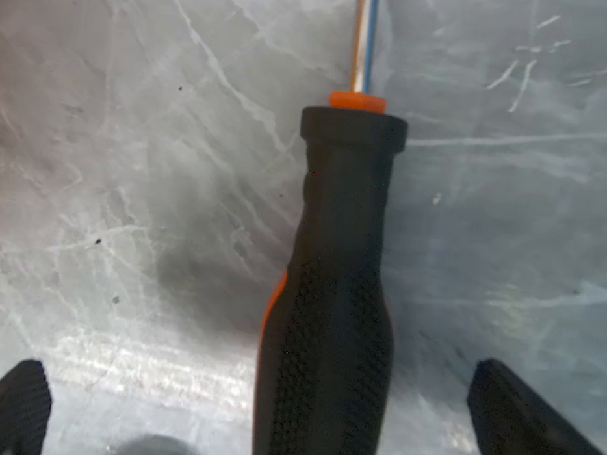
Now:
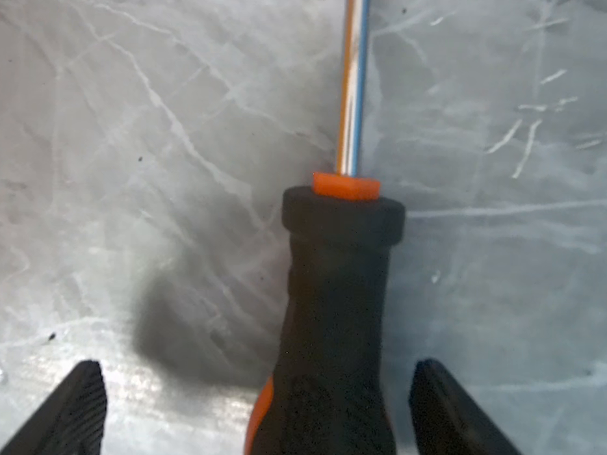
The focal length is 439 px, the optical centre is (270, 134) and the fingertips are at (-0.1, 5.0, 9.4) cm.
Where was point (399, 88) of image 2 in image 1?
[408, 30]
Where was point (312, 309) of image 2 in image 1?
[323, 206]
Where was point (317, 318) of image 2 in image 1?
[326, 212]
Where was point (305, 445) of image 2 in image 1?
[312, 311]
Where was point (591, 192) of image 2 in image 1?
[581, 126]
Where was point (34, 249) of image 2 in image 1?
[86, 164]
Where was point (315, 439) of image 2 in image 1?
[321, 307]
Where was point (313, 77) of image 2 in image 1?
[332, 19]
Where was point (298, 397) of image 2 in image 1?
[308, 275]
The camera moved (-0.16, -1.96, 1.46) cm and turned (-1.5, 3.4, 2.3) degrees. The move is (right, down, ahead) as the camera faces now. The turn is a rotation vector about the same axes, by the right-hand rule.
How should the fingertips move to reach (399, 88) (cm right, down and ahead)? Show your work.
Match in image 1: (408, 30)
Lens distortion: small
Without the rotation = (408, 30) rotated by (1.5, -3.4, -2.3) degrees = (376, 15)
Disparity in y = 15 - 88 = -73 px
Pixels from centre = 15 - 134 = -119 px
Depth = (focal length * move down - pixels from centre * move ahead) / disparity = (439 * (-1.96) - (-119) * 1.46) / (-73) = (-860.44 - (-173.74)) / (-73) = -686.7 / (-73) = 9.4 cm
Right of the camera = (x - centre x) * depth / focal length = (399 - 270) * 9.4 / 439 = 2.8 cm
Down from the camera = (y - centre y) * depth / focal length = (88 - 134) * 9.4 / 439 = -1.0 cm
From the fingertips = (right, down, depth) - fingertips = (2.8, -1.0, 9.4) - (-0.1, 5.0, 9.4) = (2.9, -6.0, 0.0) cm
If I closed now, would that point be between the fingertips? no
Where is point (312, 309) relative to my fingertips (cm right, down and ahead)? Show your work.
Match in image 1: (323, 206)
Lens distortion: small
Without the rotation = (323, 206) rotated by (1.5, -3.4, -2.3) degrees = (299, 192)
Disparity in y = 192 - 309 = -117 px
Pixels from centre = 192 - 134 = 58 px
Depth = (focal length * move down - pixels from centre * move ahead) / disparity = (439 * (-1.96) - 58 * 1.46) / (-117) = (-860.44 - 84.68) / (-117) = -945.12 / (-117) = 8.1 cm
Right of the camera ≈ 0.8 cm
Down from the camera ≈ 3.0 cm
From the fingertips = (right, down, depth) - fingertips = (0.8, 3.0, 8.1) - (-0.1, 5.0, 9.4) = (0.9, -2.0, -1.3) cm
If I closed now, would that point be between the fingertips? no
